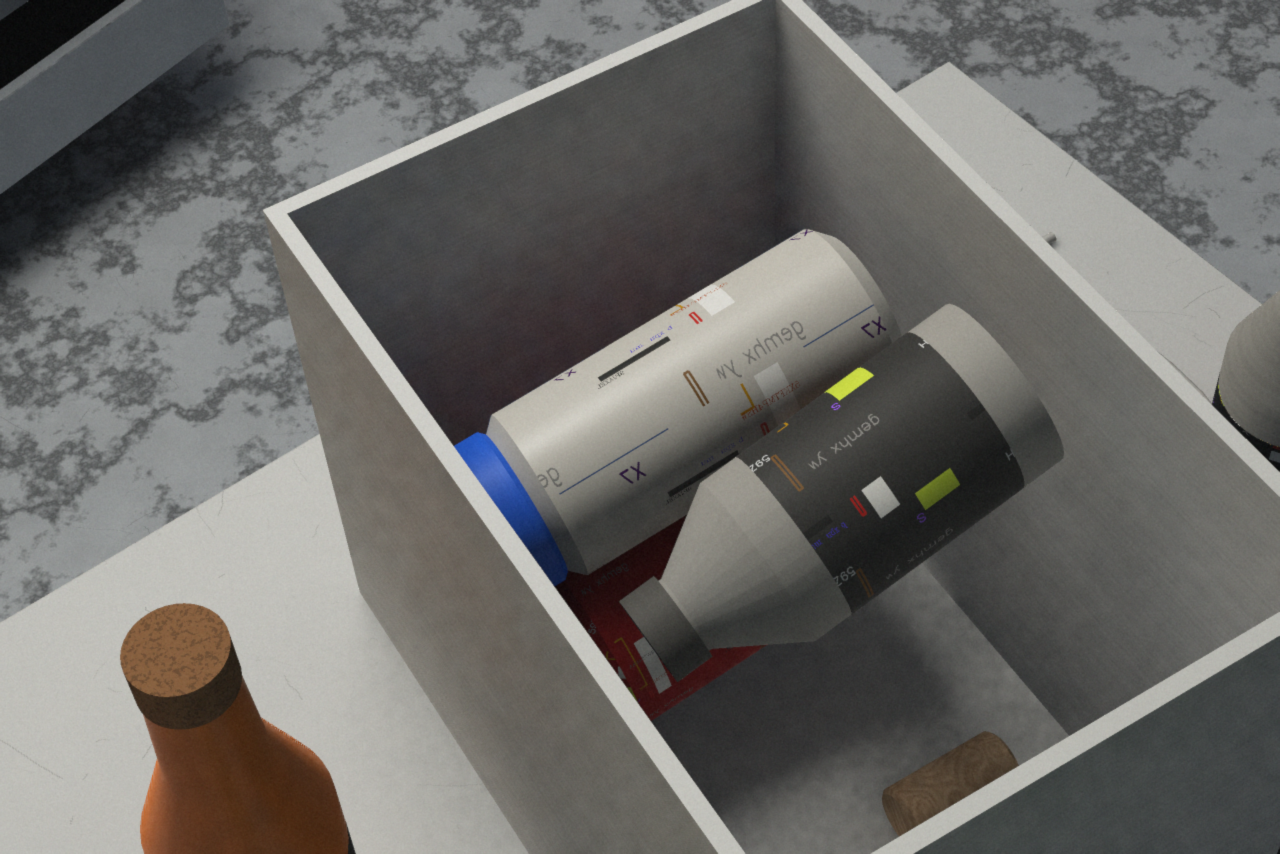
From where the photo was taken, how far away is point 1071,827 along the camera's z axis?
623mm

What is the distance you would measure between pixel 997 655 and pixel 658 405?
215 millimetres

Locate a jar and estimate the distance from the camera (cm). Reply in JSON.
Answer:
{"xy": [676, 402], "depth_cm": 72.0}

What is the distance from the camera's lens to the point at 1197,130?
6.522ft

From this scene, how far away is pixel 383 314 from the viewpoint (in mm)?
782

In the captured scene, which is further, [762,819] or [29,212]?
[29,212]

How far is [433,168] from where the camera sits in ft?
2.446

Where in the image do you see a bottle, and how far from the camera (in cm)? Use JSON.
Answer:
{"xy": [848, 495], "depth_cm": 65.3}

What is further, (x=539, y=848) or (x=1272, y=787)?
(x=539, y=848)

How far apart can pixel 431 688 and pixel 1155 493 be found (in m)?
0.293

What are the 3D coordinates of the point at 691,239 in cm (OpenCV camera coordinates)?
(1.9, -7.1, 84.7)

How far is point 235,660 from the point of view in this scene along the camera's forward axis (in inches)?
24.16

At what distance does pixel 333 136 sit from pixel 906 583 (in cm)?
125.2

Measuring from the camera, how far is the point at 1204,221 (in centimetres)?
192.0

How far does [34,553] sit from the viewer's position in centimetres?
175.8

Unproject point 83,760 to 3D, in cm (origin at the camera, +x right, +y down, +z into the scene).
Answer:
(-21.2, 12.7, 85.5)

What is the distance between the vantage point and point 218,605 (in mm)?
896

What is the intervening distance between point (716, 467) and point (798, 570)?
85 mm

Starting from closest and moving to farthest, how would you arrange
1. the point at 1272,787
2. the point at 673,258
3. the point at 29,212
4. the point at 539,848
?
the point at 1272,787 → the point at 539,848 → the point at 673,258 → the point at 29,212
